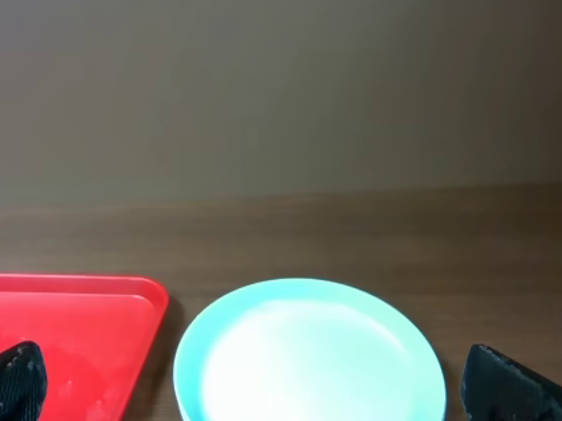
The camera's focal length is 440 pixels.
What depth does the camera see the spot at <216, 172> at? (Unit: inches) 24.1 inches
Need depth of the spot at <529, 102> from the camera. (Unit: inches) 24.0 inches
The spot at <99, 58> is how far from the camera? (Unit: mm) 532 millimetres
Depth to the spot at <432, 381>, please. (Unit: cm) 30.4 centimetres
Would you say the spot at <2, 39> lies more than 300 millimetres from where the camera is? yes
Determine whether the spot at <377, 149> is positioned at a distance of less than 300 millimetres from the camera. no
